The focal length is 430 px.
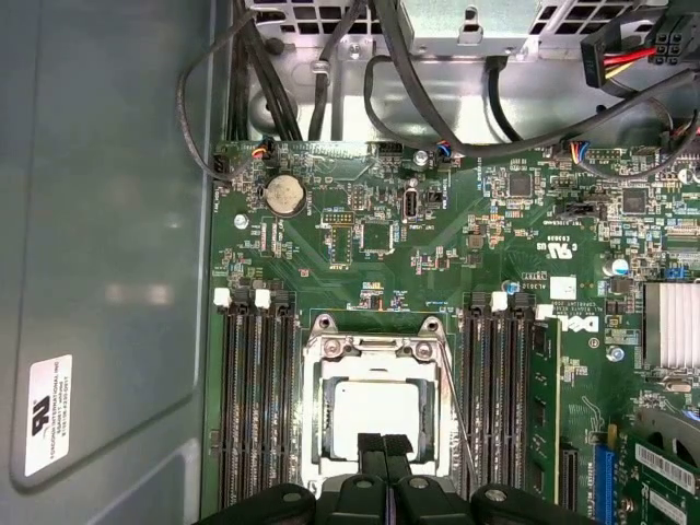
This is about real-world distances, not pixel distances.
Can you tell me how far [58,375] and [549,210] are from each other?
0.221m

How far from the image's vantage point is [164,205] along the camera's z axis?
18.7 centimetres

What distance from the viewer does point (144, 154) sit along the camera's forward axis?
0.170m

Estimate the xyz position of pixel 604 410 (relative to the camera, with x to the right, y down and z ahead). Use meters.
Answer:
(0.129, 0.072, 0.217)

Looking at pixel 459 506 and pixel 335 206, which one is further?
pixel 335 206

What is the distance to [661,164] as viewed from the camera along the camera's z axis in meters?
0.216

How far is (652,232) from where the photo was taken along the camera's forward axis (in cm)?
22.0

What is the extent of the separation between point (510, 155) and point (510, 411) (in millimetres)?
132

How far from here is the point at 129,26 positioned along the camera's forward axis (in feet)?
0.516

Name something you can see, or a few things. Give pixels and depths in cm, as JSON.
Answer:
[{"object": "socket", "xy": [377, 365], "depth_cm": 21.7}, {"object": "chip", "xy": [377, 411], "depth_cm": 21.5}]

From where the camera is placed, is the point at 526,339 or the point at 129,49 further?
the point at 526,339

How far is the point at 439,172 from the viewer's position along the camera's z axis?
227mm

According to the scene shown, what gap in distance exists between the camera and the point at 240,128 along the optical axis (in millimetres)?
247

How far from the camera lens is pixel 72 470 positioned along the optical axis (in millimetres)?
131

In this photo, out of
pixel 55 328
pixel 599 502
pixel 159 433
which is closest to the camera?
pixel 55 328

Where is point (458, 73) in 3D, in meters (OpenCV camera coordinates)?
(0.061, -0.110, 0.243)

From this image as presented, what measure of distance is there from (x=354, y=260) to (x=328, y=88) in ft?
0.337

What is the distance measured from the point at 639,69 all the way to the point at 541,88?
53mm
